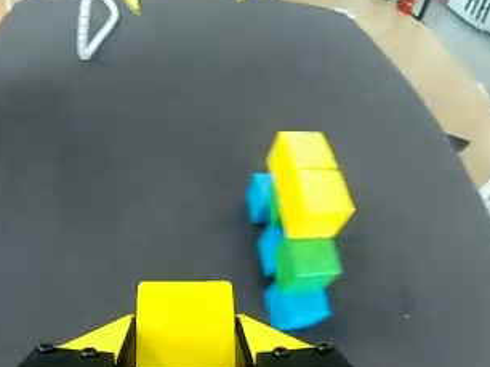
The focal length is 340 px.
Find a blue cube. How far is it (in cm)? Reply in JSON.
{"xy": [260, 196], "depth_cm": 25.2}
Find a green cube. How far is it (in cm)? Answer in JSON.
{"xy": [306, 263], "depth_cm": 18.7}
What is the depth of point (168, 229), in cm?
25.7
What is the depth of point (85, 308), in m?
0.21
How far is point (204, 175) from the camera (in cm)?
29.3
